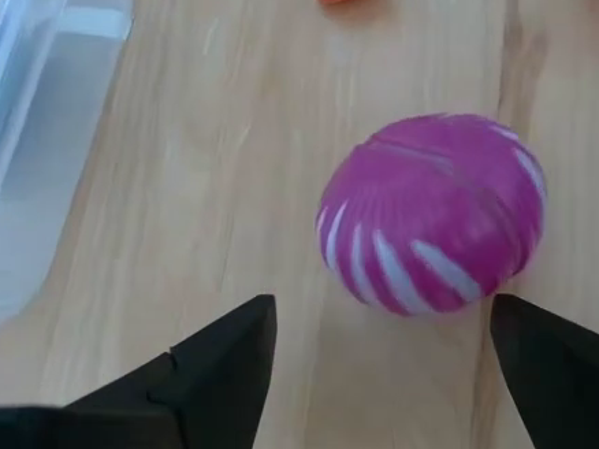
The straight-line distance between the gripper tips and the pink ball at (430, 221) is 1.2 in.
